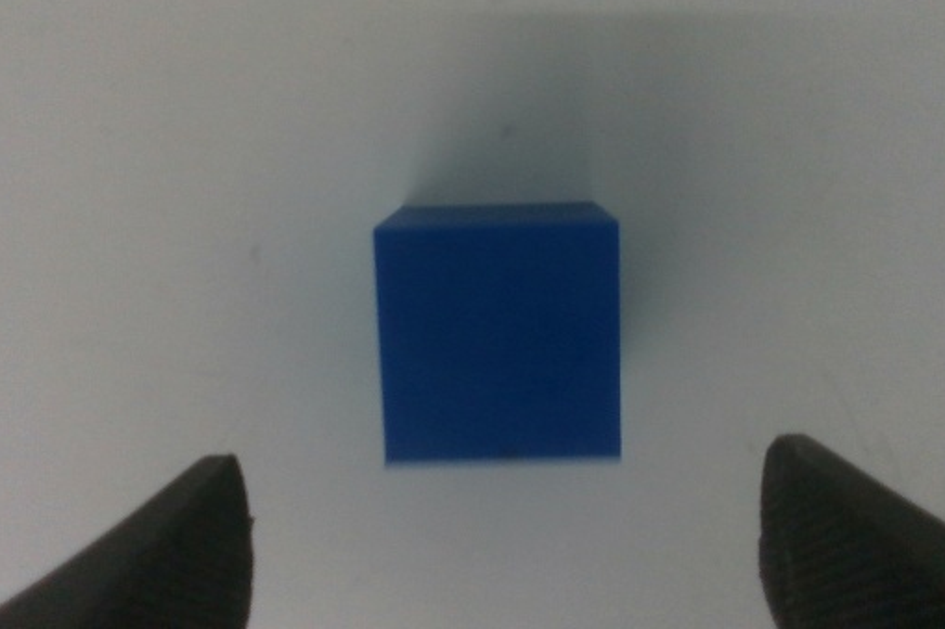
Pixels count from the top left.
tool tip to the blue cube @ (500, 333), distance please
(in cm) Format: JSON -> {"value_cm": 5.5}
